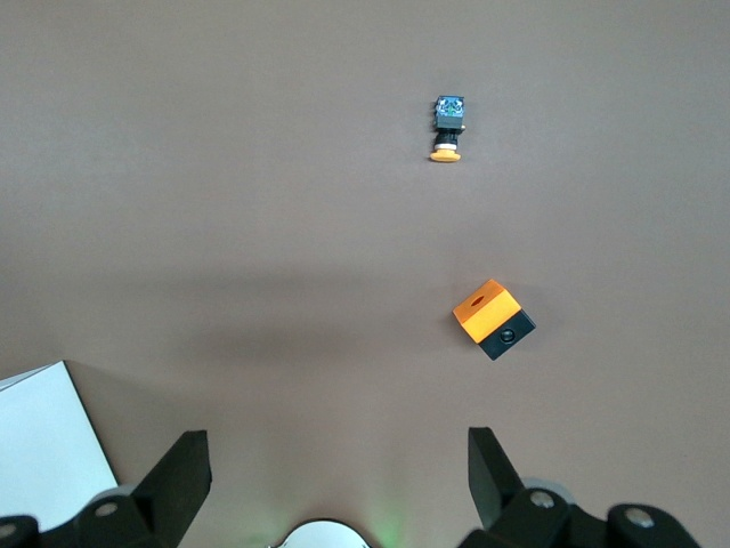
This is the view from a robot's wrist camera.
### Find the left/right offset of the block at column 493, row 319 relative to the tips of the gripper. Answer in inches. Return JSON. Use signs: + is right.
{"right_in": 6.8}

### Estimate how much forward motion is left before the fingertips draw level with the block at column 493, row 319. Answer in inches. Return JSON.
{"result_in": 15.2}

